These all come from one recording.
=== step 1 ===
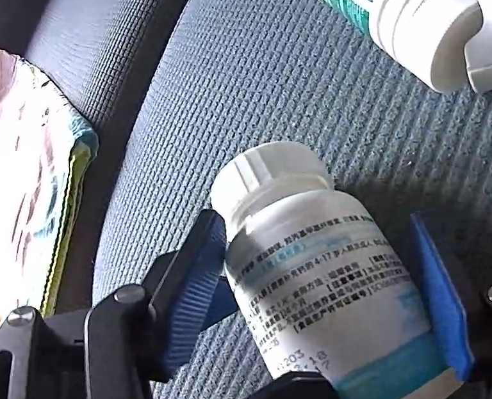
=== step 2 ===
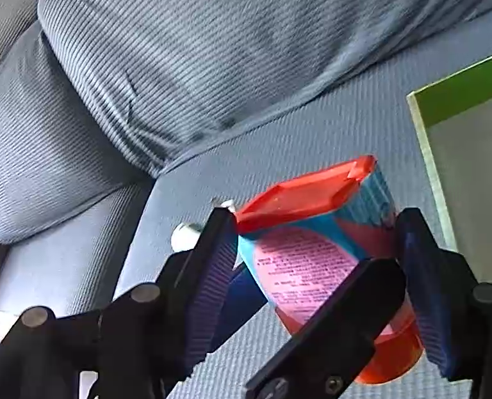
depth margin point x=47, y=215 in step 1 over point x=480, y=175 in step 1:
25 cm
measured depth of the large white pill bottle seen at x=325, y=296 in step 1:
9 cm
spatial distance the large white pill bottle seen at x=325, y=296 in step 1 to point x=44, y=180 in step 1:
37 cm
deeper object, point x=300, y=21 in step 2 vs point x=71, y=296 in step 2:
point x=71, y=296 in step 2
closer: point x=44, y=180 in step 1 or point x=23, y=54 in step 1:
point x=44, y=180 in step 1
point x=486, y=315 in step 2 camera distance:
7 cm
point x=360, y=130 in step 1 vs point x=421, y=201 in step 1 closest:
point x=421, y=201 in step 1
